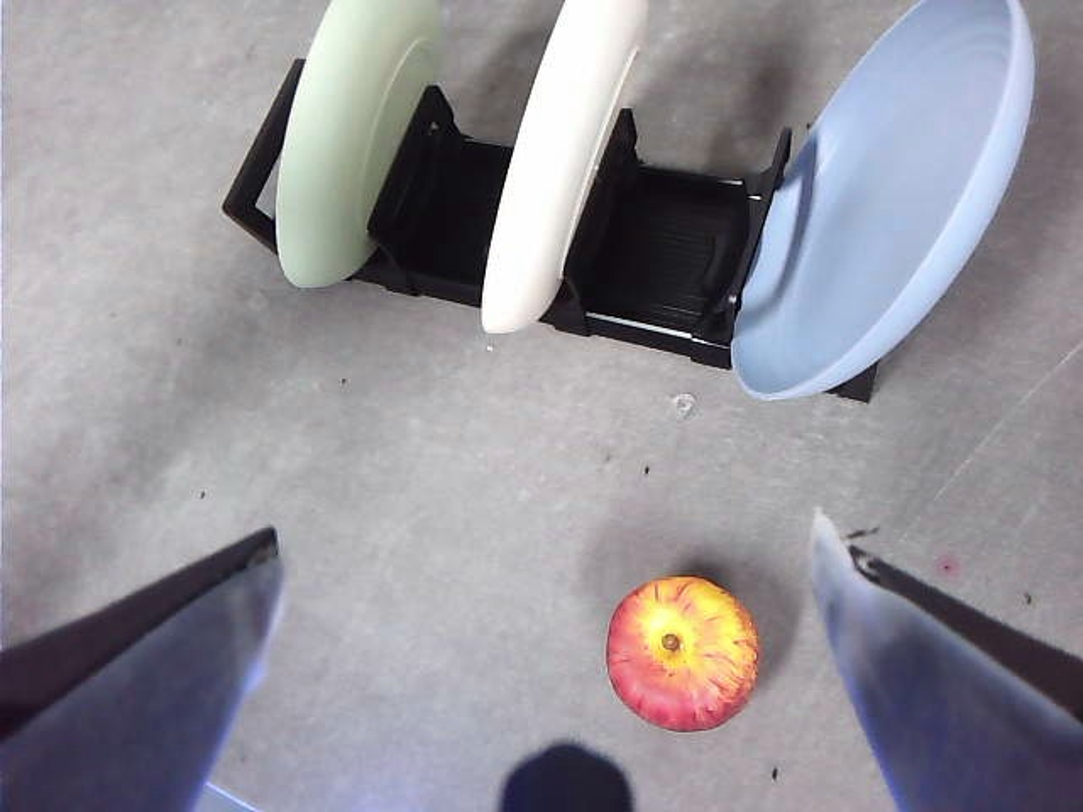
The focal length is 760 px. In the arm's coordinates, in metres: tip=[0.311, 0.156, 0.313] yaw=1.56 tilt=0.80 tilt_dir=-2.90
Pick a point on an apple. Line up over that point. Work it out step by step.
Apple: at (704, 677)
Where the gripper would land: (692, 666)
Error right in the image ~ 0.027 m
Error up in the image ~ -0.024 m
Image right, in the arm's axes = (cos(yaw), sin(yaw)) = (cos(1.56), sin(1.56)) = (0.011, 1.000)
Image up, in the arm's axes = (-sin(yaw), cos(yaw)) = (-1.000, 0.011)
Move = error right * image right + error up * image up = 0.027 * (0.011, 1.000) + (-0.024) * (-1.000, 0.011) = (0.024, 0.027) m
Goal = tip + move = (0.311, 0.156) + (0.024, 0.027) = (0.335, 0.183) m
Length of the move = sqrt(0.024**2 + 0.027**2) = 0.036 m
Lined up before the move (within 0.02 m)? 0.036 >= 0.02, so no
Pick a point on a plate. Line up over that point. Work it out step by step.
Plate: at (374, 58)
Where the gripper would land: (692, 666)
Error right in the image ~ -0.125 m
Error up in the image ~ 0.277 m
Image right, in the arm's axes = (cos(yaw), sin(yaw)) = (cos(1.56), sin(1.56)) = (0.011, 1.000)
Image up, in the arm's axes = (-sin(yaw), cos(yaw)) = (-1.000, 0.011)
Move = error right * image right + error up * image up = -0.125 * (0.011, 1.000) + 0.277 * (-1.000, 0.011) = (-0.278, -0.122) m
Goal = tip + move = (0.311, 0.156) + (-0.278, -0.122) = (0.033, 0.034) m
Length of the move = sqrt((-0.278)**2 + (-0.122)**2) = 0.304 m
Lined up before the move (within 0.02 m)? 0.304 >= 0.02, so no
